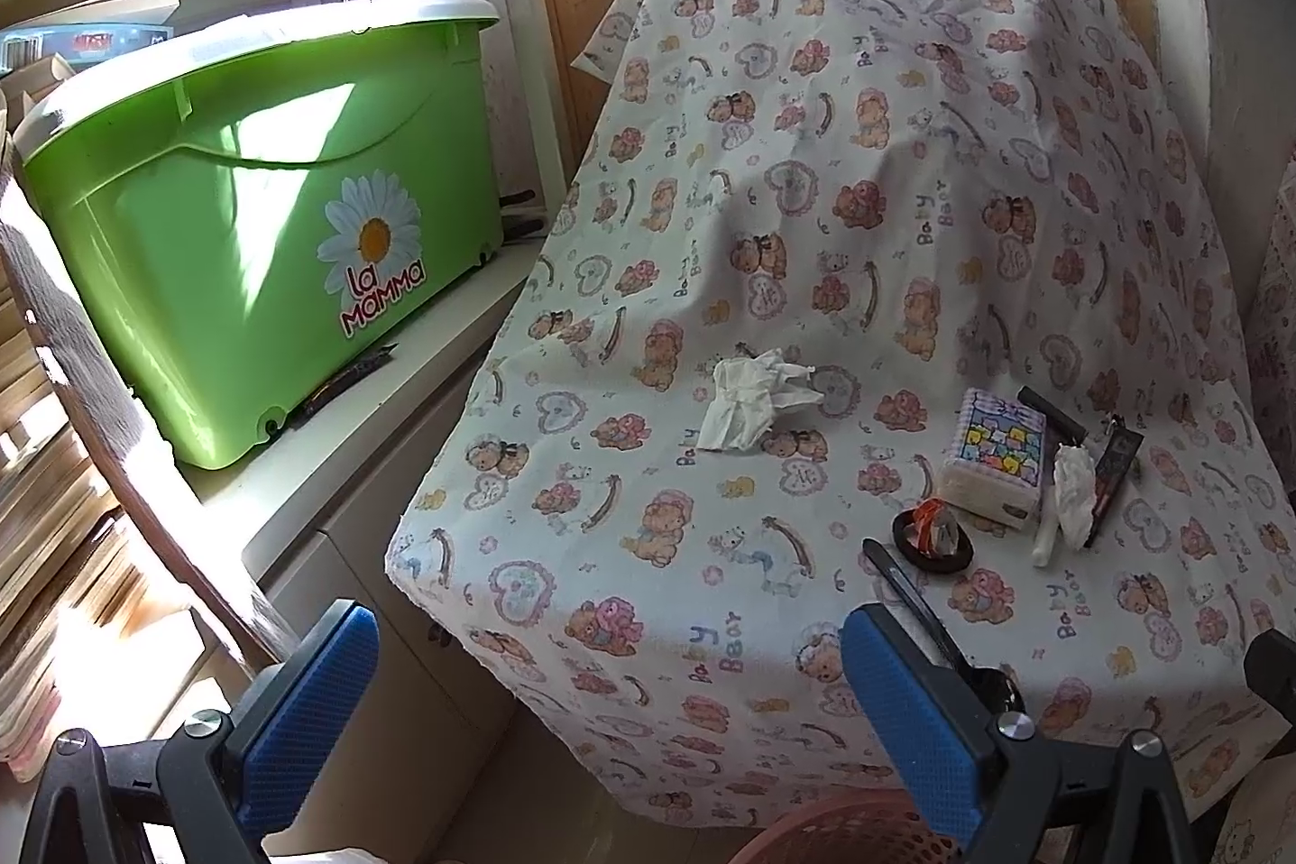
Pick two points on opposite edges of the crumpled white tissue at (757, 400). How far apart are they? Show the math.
Actual size: about 6.4 cm
Endpoints: (706, 410), (814, 390)
Apparent size = sqrt((814 - 706)^2 + (410 - 390)^2) = 110 px
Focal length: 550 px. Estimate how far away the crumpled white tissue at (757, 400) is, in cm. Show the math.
Depth = focal length * actual size / apparent size = 550 * 6.4 / 110 = 32.0 cm
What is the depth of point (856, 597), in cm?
21.2
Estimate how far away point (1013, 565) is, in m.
0.202
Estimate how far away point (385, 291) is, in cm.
41.0
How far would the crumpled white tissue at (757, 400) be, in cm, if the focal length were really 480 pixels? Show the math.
Depth = focal length * actual size / apparent size = 480 * 6.4 / 110 = 27.9 cm
